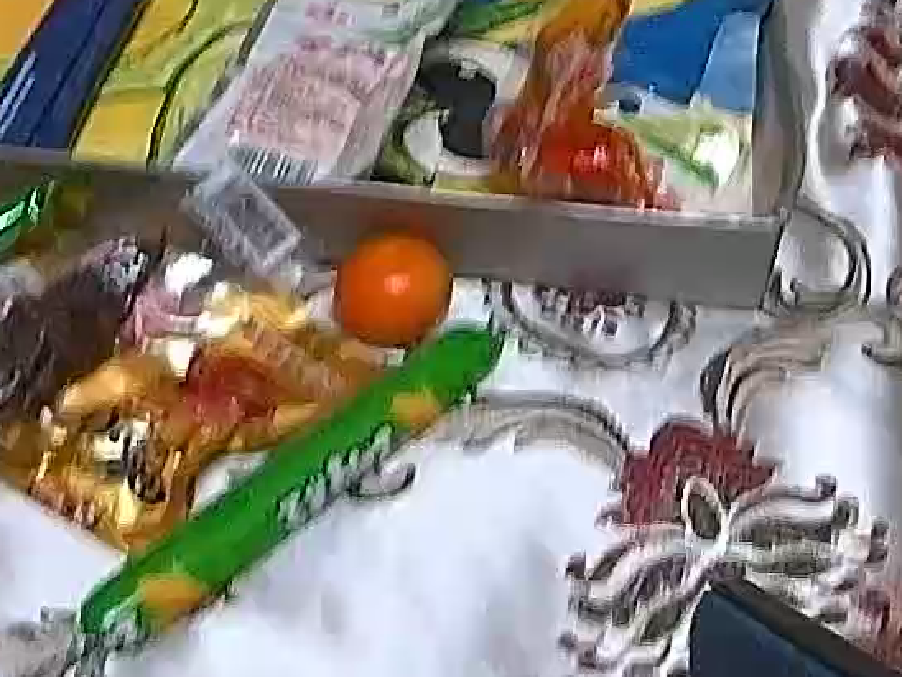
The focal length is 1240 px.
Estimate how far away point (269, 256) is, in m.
0.36
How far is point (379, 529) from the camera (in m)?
0.30
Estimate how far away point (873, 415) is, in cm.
29.8
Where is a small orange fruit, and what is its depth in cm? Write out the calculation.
Pixel: (392, 292)
Opposite edges: (334, 290), (451, 290)
Size in pixels = 451 − 334 = 117 px
Physical size ≈ 3.4 cm
Distance from the camera = focal length × physical size / size in pixels = 1240 × 3.4 / 117 = 36.0 cm
